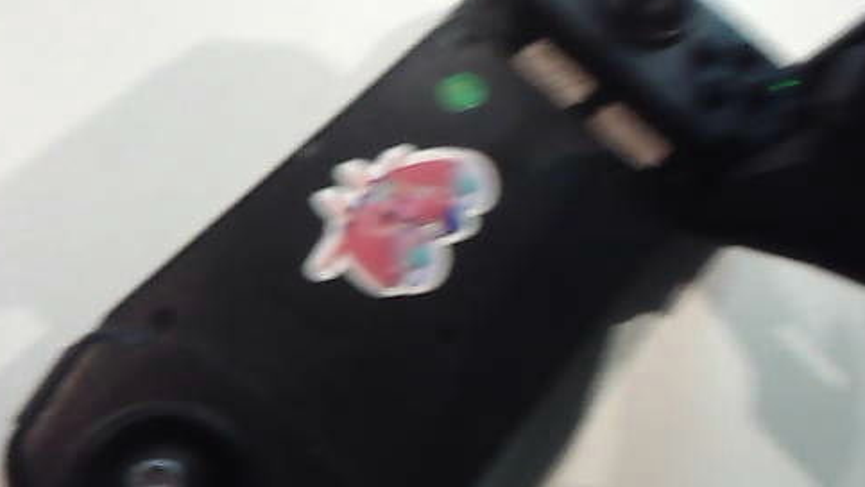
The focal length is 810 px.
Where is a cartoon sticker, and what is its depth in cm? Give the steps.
Location: (396, 210)
Opposite edges: (318, 211), (478, 229)
Span in the image = √((478 − 318)² + (229 − 211)²) = 161 px
Actual span ≈ 3.8 cm
Distance = focal length × actual span ÷ span in the image = 810 × 3.8 ÷ 161 = 19.1 cm
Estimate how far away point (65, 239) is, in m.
0.18
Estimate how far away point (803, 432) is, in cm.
24.8
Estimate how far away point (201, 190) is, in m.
0.20
